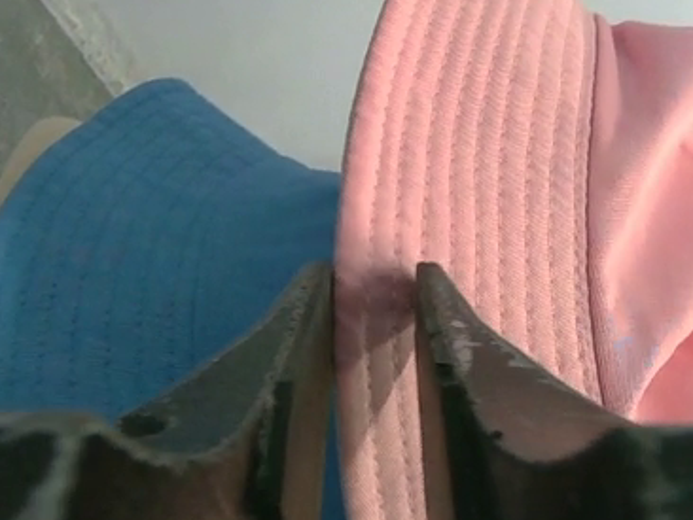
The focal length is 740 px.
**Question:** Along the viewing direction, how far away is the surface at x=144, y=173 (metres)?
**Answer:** 0.217 metres

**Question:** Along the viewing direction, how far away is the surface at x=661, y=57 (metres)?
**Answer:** 0.204 metres

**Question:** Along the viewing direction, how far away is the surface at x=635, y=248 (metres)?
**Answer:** 0.187 metres

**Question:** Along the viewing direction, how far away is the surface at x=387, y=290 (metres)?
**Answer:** 0.145 metres

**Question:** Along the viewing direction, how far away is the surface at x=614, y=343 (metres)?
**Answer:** 0.175 metres

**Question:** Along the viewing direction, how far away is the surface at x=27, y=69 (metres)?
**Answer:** 0.458 metres

